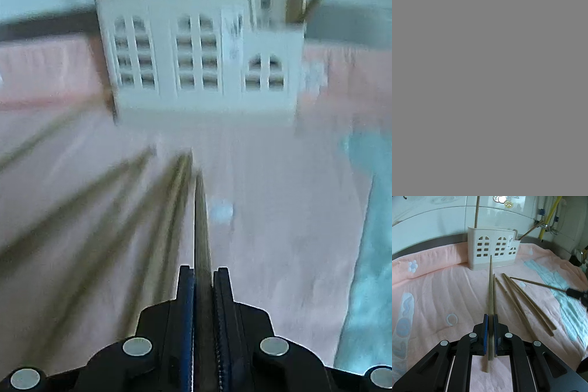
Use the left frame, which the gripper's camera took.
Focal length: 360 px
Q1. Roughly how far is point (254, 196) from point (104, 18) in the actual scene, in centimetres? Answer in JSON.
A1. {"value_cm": 21.1}

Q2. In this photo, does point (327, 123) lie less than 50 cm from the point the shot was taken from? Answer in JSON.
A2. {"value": true}

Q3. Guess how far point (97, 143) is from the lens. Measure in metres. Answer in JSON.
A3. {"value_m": 0.350}

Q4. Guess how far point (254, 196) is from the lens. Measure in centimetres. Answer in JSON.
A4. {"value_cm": 27.9}

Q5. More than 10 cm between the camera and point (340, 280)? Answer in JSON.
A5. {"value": true}

